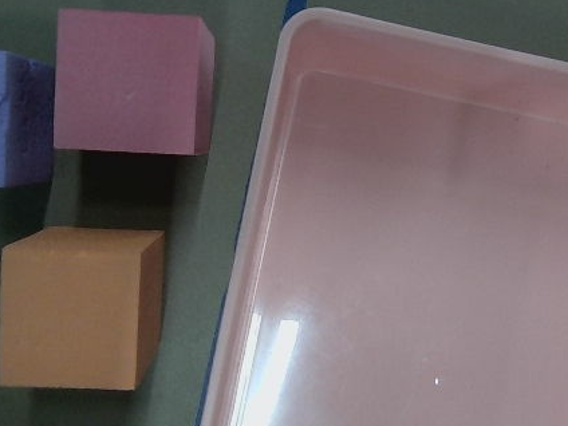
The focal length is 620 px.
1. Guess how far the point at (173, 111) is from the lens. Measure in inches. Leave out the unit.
10.8
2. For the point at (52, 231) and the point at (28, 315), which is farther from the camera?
point at (52, 231)
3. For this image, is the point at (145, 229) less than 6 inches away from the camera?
no
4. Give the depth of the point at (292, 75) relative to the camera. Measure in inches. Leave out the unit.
12.7
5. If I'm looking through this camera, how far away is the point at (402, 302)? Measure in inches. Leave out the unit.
13.4
